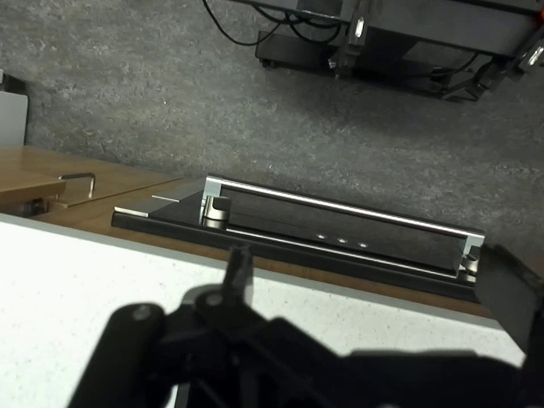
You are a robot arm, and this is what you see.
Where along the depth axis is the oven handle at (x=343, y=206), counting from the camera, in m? It's roughly 0.641 meters from the lens.
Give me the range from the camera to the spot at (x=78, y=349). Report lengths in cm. I'd estimate 39.8 centimeters.
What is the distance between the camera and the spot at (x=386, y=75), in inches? Around 43.3 inches.
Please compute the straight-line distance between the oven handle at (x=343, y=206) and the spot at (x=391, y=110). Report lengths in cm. Around 60.7 centimeters.
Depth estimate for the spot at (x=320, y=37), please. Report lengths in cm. Roughly 108.6 centimeters from the viewpoint.
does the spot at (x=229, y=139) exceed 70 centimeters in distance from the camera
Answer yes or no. yes
